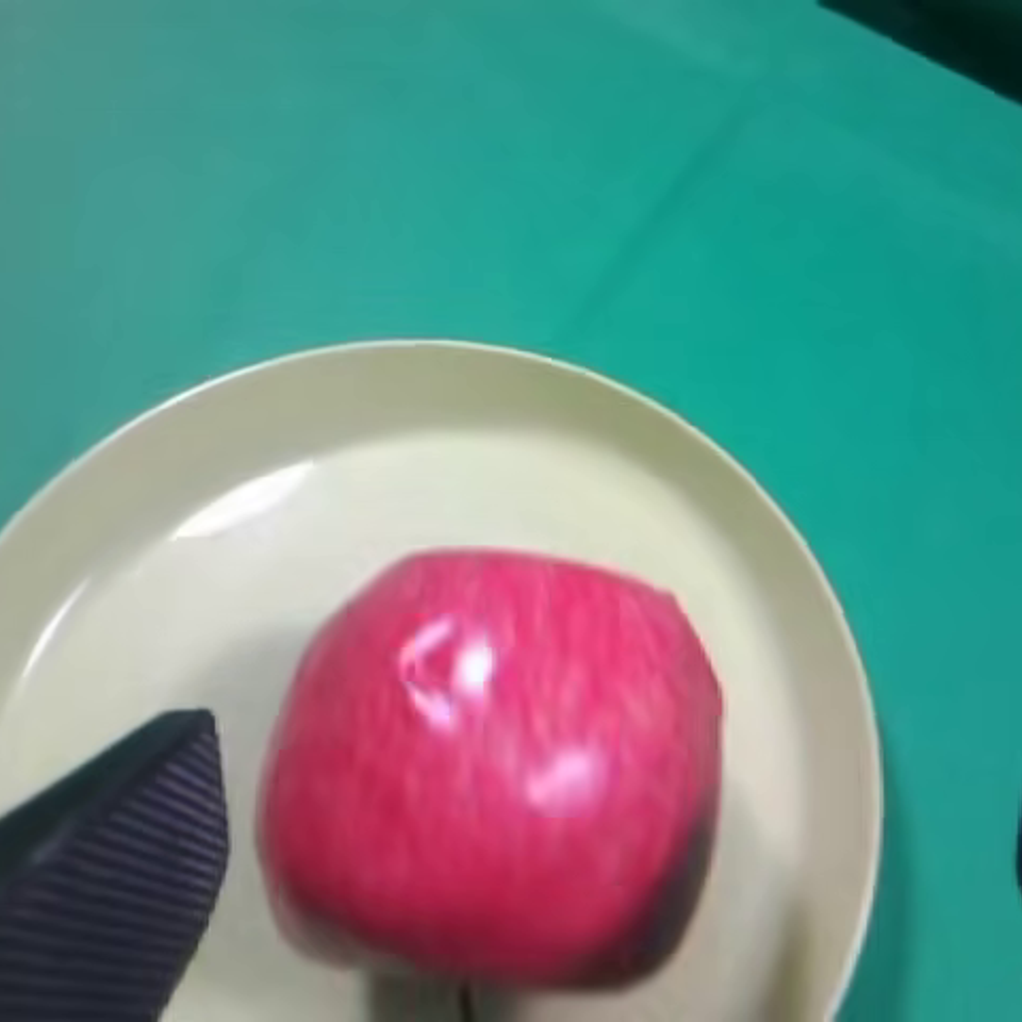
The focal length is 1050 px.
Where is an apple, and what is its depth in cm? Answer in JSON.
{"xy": [488, 799], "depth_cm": 13.4}
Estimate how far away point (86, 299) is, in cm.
25.9
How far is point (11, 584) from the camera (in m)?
0.208
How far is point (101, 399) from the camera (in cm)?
24.7
